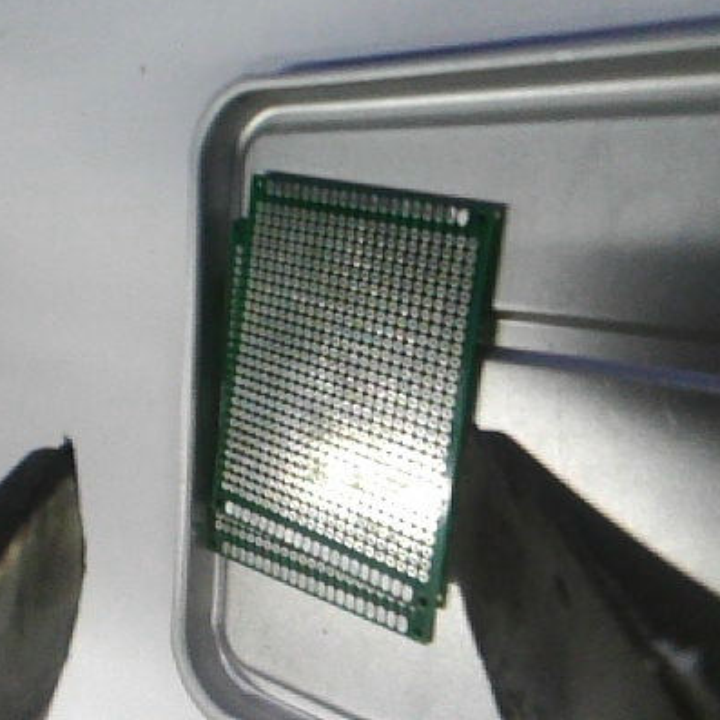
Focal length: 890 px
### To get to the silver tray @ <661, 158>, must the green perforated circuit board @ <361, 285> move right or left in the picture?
Right

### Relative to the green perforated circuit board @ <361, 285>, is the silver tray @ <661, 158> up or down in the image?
Up

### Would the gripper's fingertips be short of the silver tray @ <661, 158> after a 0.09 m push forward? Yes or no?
No

